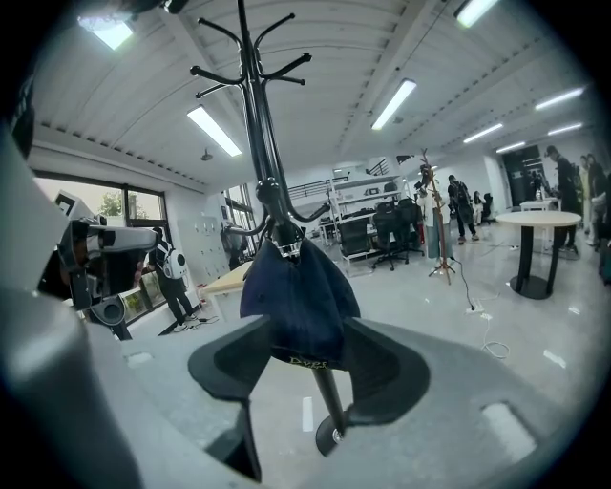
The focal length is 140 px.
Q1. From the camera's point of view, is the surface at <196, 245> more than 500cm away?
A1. no

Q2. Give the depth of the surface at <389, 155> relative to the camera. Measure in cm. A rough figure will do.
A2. about 326cm

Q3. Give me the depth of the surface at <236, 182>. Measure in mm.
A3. about 3306mm

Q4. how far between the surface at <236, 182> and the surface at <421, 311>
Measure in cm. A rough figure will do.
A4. about 433cm

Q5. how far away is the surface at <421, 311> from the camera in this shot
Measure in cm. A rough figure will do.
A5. about 113cm

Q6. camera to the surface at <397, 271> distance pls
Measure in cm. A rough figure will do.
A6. about 213cm

